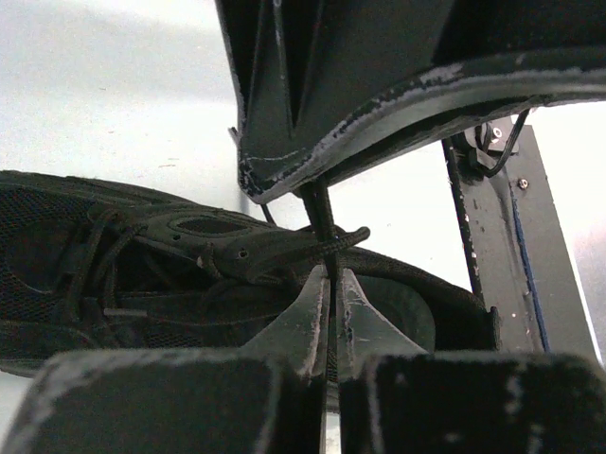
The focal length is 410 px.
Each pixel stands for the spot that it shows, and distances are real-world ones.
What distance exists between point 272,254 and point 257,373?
0.136 m

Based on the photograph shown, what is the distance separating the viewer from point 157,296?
0.165m

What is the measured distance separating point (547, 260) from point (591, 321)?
7.2 centimetres

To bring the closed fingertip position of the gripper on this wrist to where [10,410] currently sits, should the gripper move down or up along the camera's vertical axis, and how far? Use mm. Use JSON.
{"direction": "down", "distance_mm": 71}

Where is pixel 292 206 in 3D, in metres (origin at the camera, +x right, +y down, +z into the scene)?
(-0.007, -0.015, 0.293)

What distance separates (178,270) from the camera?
0.564 ft

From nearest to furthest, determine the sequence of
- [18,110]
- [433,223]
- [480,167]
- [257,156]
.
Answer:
[257,156] < [18,110] < [433,223] < [480,167]

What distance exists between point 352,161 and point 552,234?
34.9 centimetres

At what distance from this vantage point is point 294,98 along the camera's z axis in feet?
0.304

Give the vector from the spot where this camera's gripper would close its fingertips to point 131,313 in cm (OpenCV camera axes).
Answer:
(-7.8, 1.6, 1.5)

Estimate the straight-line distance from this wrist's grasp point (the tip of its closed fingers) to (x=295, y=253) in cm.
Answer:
2.3

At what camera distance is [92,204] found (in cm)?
18.5

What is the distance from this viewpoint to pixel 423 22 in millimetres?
59

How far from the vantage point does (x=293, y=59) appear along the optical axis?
8.7 cm

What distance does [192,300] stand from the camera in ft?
0.536

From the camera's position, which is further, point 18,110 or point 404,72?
point 18,110

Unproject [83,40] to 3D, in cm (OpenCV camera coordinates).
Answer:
(-14.2, -12.2, 27.9)

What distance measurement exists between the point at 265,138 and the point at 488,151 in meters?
0.319

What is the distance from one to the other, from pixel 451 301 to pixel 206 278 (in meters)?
0.115

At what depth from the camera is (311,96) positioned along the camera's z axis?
0.090 metres

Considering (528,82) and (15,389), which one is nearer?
(528,82)

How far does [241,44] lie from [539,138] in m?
0.410

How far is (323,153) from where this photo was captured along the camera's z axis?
0.291 ft

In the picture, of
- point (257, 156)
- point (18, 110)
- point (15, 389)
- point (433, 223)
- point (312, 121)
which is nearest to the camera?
point (312, 121)

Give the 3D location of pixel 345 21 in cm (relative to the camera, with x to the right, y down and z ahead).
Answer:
(0.8, -3.9, 7.6)

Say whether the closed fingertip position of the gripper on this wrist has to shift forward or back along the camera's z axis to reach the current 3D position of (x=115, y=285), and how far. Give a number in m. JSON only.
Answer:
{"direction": "forward", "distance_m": 0.021}
